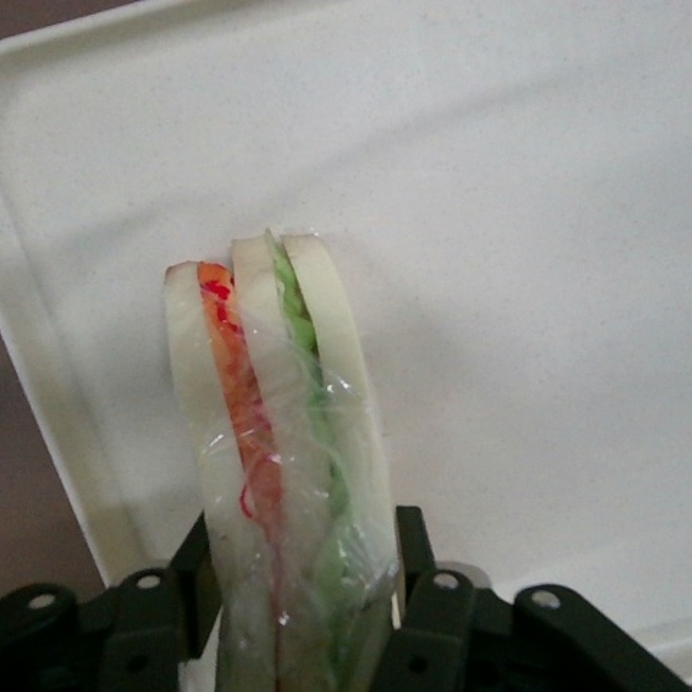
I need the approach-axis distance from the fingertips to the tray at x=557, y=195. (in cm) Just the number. 3.2
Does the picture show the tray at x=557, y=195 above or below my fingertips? above
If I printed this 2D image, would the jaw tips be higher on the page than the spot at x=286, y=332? no
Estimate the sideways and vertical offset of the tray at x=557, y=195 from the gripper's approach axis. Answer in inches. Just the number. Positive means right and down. [+3.0, -3.9]
